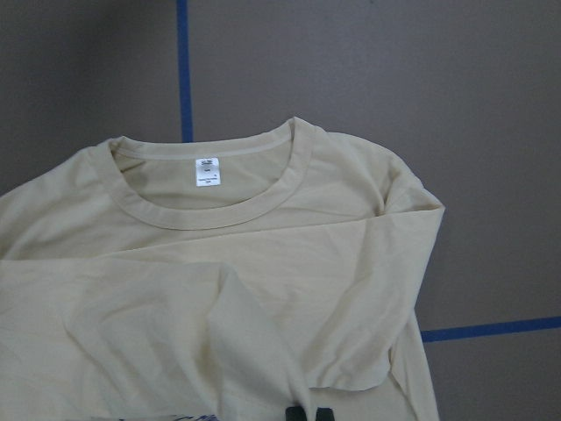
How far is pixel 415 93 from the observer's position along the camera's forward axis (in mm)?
391

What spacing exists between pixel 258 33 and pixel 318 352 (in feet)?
0.978

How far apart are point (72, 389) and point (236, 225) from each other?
0.580 ft

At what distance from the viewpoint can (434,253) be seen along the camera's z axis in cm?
37.5

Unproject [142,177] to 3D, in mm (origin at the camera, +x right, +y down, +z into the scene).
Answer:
(-123, -31, 363)

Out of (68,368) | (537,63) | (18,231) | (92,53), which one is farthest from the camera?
(537,63)

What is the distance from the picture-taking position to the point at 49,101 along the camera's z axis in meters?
0.366

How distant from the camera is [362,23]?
15.59 inches

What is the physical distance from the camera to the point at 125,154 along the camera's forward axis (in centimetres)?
36.5

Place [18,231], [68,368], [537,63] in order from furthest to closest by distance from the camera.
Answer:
[537,63] → [18,231] → [68,368]

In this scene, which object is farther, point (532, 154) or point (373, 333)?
point (532, 154)

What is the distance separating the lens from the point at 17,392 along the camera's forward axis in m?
0.303

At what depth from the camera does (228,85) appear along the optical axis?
1.244 feet

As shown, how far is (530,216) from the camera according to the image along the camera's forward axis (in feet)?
1.258

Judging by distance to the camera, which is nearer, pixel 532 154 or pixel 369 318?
pixel 369 318

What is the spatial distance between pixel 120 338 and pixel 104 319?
23 mm

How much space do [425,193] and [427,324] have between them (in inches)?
4.69

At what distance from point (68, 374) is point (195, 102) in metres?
0.247

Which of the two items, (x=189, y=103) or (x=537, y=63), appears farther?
(x=537, y=63)

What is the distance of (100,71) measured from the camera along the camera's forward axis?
0.372 metres

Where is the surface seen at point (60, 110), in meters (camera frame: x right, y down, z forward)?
(-0.198, -0.092, 0.365)

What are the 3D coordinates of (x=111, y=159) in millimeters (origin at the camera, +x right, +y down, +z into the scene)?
(-148, -47, 358)

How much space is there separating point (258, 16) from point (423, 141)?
0.198 meters
